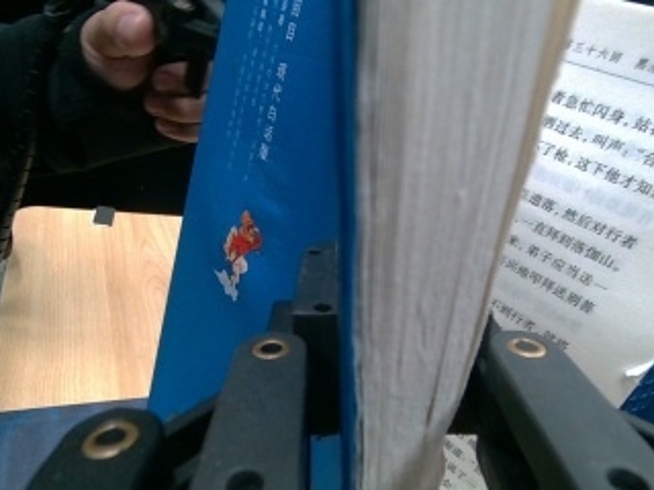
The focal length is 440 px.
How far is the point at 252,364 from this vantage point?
0.221ft

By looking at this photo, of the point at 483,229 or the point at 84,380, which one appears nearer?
the point at 483,229

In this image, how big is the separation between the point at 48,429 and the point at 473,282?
0.774 feet

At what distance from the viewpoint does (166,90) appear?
10.03 inches

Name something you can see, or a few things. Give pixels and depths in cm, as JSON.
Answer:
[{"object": "raised book", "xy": [415, 184], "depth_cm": 5.4}]

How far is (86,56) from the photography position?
24.3 cm

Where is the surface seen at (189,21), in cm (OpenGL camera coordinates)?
(-6.8, 11.0, -21.8)

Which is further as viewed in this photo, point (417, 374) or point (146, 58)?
point (146, 58)

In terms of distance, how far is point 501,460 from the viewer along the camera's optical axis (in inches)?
2.65

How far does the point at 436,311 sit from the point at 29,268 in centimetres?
45.8

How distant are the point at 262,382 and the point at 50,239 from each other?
488 millimetres

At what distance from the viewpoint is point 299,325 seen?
0.260ft

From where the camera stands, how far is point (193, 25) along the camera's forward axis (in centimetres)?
21.8

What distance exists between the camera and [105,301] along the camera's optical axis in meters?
0.409

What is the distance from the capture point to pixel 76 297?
0.403m

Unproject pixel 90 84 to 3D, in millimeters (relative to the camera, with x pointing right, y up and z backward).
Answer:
(-133, 91, -252)

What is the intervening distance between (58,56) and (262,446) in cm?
28.4

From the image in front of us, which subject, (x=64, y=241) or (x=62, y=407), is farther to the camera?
(x=64, y=241)
